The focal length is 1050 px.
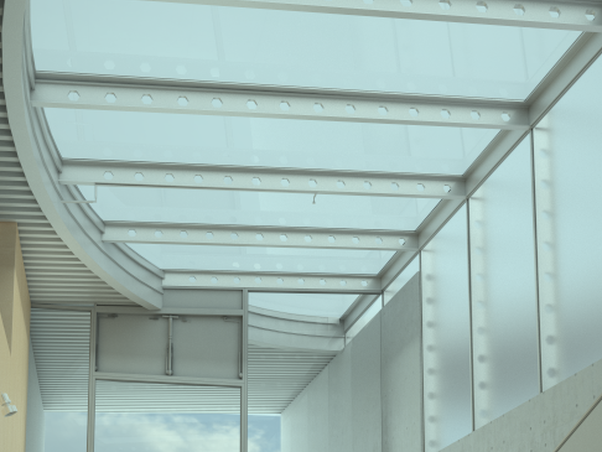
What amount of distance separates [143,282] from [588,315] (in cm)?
682

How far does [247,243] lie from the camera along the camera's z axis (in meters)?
13.0

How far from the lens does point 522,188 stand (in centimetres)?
1041

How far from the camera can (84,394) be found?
13652mm

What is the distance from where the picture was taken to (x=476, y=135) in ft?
36.1

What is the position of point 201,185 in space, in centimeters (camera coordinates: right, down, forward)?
(-102, -38, 1130)

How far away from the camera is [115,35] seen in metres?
8.96

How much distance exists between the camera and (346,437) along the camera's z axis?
46.3 ft

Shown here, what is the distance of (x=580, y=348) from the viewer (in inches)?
343

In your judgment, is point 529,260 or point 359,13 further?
point 529,260

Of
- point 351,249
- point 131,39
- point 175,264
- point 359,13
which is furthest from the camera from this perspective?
point 175,264

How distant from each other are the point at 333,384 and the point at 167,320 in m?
2.39

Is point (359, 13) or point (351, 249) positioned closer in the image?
point (359, 13)

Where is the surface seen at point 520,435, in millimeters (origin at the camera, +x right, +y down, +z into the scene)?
(2048, 1904, 9601)

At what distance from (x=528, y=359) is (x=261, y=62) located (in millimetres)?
3511

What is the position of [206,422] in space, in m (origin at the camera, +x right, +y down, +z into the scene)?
(-1.27, 2.56, 13.82)

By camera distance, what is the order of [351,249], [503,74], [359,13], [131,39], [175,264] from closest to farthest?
[359,13]
[131,39]
[503,74]
[351,249]
[175,264]

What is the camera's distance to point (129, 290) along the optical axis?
13.4m

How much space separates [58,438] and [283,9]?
285 inches

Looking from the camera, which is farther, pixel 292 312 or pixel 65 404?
pixel 292 312

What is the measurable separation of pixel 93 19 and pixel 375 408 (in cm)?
736

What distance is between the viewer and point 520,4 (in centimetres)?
869

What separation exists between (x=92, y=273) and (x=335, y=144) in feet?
12.0
